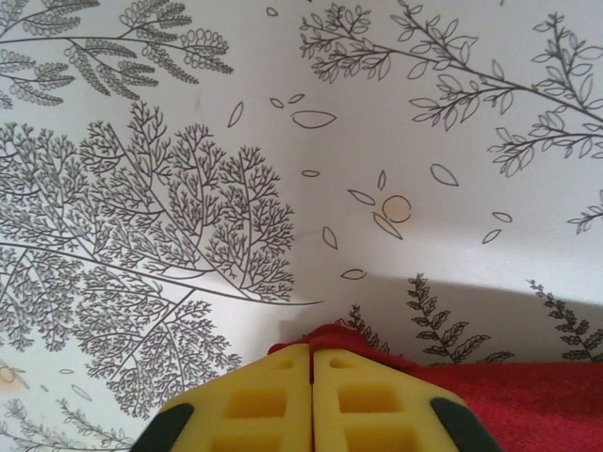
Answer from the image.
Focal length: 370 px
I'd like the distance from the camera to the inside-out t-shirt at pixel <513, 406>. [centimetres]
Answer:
It's about 9.3 centimetres away.
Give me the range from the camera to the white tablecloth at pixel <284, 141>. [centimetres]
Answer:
It's about 9.8 centimetres away.
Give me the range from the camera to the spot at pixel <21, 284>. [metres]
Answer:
Roughly 0.128 metres from the viewpoint.
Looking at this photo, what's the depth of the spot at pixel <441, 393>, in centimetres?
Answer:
Looks like 6.6 centimetres.
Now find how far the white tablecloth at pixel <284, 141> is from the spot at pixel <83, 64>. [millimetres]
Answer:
~63 millimetres
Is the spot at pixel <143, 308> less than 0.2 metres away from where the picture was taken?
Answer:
yes
